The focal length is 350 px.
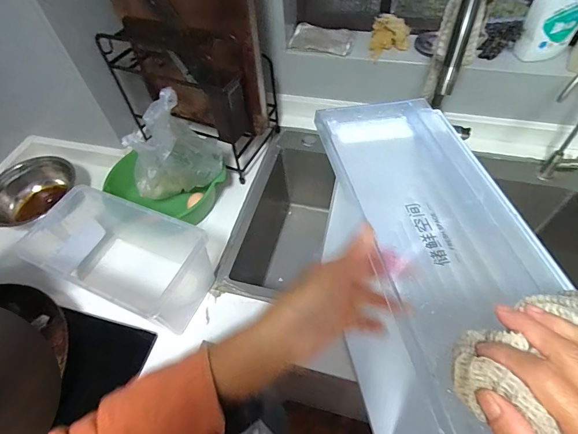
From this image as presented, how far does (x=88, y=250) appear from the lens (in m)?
0.68

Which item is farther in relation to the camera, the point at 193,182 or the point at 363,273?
the point at 193,182

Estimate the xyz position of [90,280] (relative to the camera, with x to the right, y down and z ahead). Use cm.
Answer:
(-38.6, 12.3, 69.0)

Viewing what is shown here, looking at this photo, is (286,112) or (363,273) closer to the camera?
(363,273)

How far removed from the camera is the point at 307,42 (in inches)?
31.59

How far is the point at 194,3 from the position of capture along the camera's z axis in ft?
1.98

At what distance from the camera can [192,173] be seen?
65.9cm

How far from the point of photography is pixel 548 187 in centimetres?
79.3

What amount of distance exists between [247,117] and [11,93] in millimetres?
579

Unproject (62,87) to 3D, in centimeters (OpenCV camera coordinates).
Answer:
(-59.5, -34.1, 93.3)

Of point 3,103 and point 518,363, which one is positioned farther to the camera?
point 3,103

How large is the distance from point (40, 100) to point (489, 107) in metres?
1.09

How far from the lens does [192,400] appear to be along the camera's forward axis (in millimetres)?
267

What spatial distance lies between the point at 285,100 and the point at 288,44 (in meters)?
0.14

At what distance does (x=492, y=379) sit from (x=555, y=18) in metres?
0.74

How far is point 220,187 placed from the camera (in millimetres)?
797

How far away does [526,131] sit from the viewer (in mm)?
804

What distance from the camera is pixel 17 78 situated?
803mm

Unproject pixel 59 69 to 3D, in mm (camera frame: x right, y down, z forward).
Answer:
(-560, -358, 865)

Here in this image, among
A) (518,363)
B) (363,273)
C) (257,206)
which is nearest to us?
(518,363)

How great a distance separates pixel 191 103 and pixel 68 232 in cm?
37.3

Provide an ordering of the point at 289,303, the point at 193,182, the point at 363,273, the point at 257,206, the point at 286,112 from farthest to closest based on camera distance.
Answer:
the point at 286,112, the point at 257,206, the point at 193,182, the point at 363,273, the point at 289,303

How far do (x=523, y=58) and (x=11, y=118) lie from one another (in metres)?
1.18
